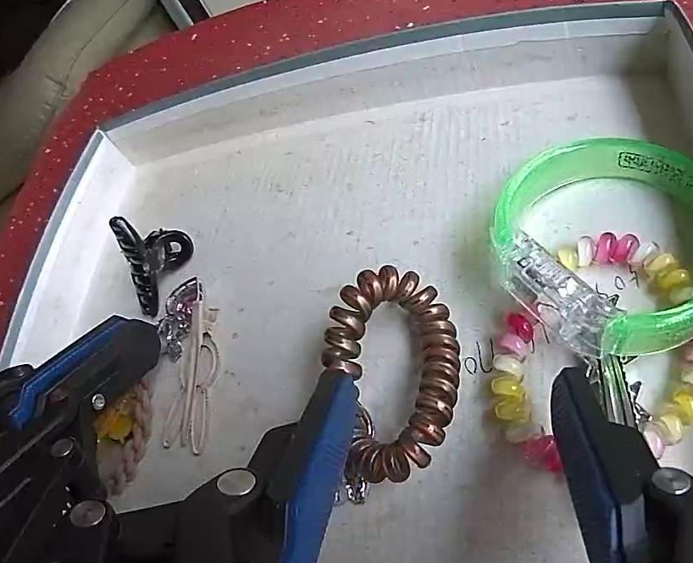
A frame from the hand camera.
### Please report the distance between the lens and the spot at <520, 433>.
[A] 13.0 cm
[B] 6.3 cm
[A]

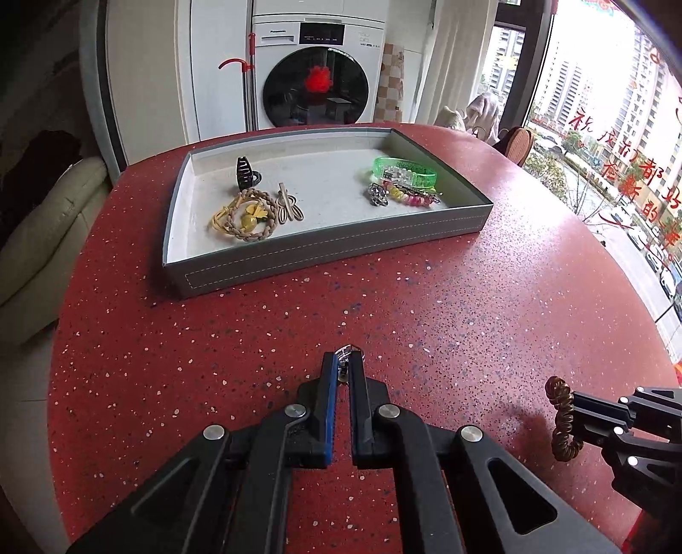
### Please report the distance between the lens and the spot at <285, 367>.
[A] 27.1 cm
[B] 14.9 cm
[B]

